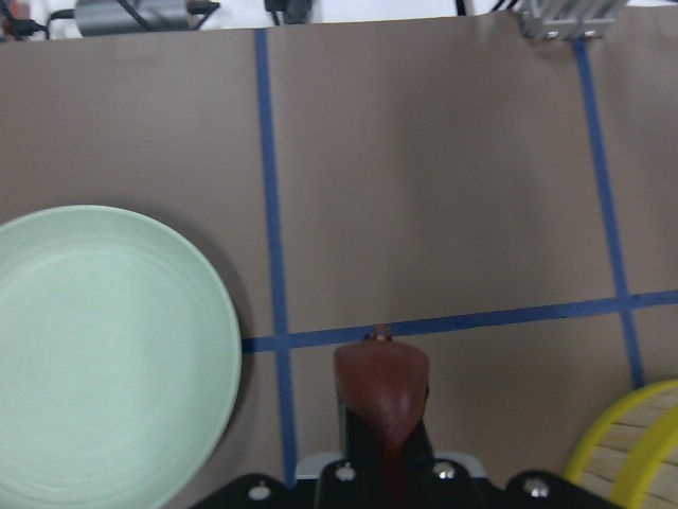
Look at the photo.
Prompt: Estimate the distance between the camera and the point at (201, 214). Measure in centimeters. Round it.
Response: 34 cm

Prompt: Less than 20 cm from the camera: is that where the point at (498, 442) is? Write 1 for yes and 0 for no.
Response: 0

Prompt: Is the point at (543, 381) in excess of 60 cm from the lens? Write 1 for yes and 0 for no.
Response: 0

Prompt: i need the depth for the point at (452, 338)
Measure in centimeters. Round it.
Response: 33 cm

Prompt: I'm trying to figure out if the point at (177, 392) or the point at (583, 107) is closer to the camera. Which?
Response: the point at (177, 392)

Prompt: From the camera, how far is the point at (319, 426)? Measure in centimeters. Round it.
Response: 31 cm

